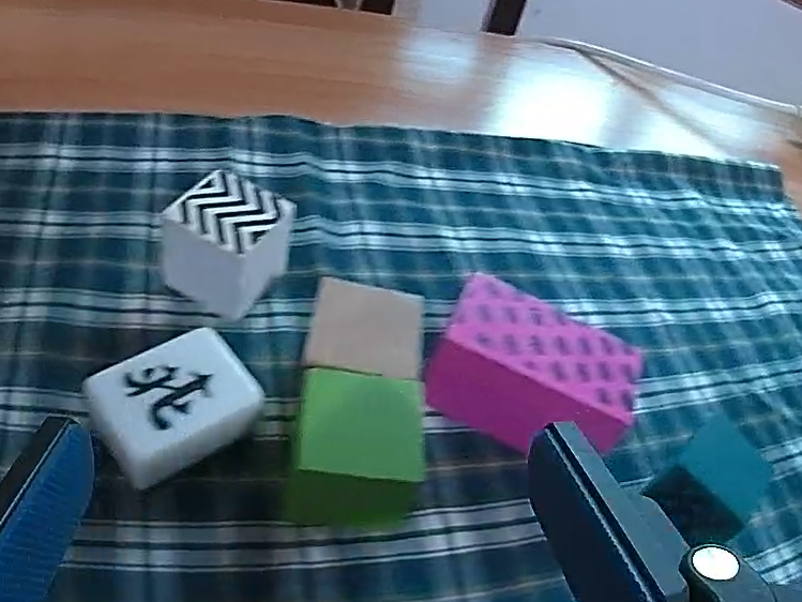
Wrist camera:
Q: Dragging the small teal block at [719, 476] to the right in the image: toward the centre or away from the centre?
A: Away from the centre
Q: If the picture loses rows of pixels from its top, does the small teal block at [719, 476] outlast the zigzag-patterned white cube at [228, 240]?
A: Yes
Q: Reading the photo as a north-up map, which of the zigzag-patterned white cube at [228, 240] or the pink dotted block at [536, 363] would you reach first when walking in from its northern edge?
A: The zigzag-patterned white cube
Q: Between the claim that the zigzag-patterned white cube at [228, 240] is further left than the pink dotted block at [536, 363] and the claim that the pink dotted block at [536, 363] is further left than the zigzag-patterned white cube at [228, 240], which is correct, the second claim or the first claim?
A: The first claim
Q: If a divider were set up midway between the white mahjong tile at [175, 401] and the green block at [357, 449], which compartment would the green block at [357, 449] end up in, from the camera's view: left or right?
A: Right
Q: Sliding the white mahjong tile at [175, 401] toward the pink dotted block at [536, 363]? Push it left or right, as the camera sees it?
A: Right
